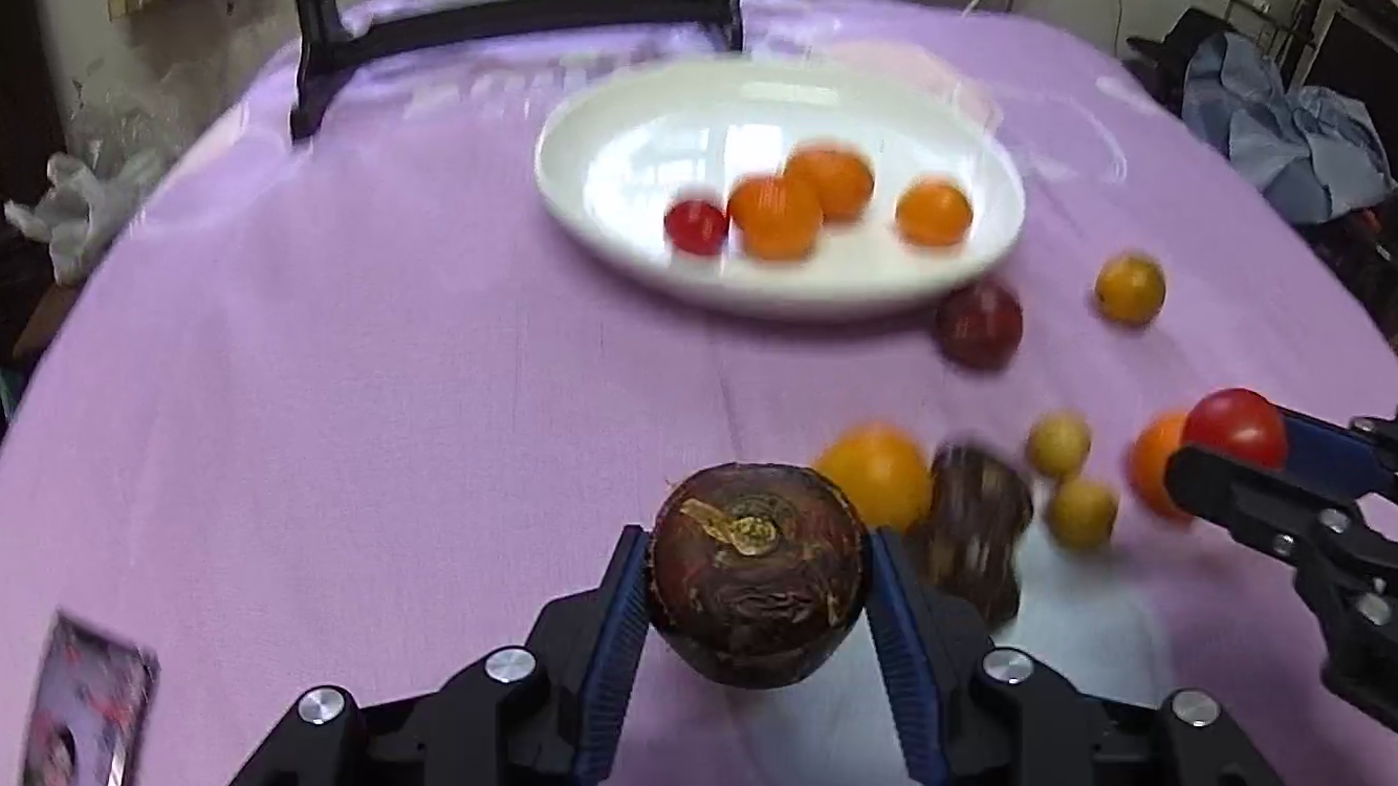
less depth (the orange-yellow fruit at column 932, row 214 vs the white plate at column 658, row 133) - the orange-yellow fruit
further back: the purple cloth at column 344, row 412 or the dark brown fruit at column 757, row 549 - the purple cloth
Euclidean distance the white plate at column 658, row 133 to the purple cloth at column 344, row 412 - 10 inches
